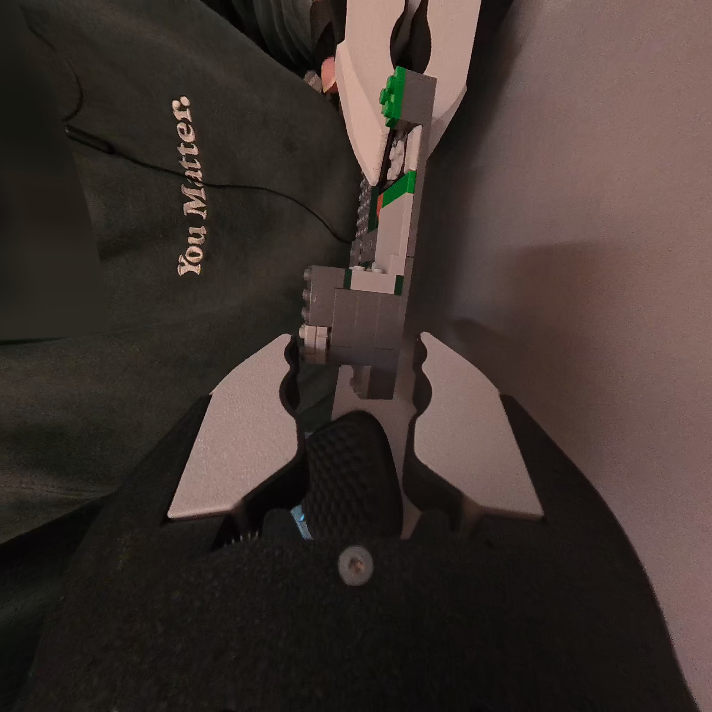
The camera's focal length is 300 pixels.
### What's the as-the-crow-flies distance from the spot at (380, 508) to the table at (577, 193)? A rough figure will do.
250 mm.

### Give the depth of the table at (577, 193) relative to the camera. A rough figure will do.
153 mm.

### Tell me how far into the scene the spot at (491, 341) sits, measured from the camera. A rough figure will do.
190 mm.

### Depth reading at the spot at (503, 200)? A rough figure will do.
188 mm.

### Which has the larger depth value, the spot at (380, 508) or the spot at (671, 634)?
The spot at (380, 508).

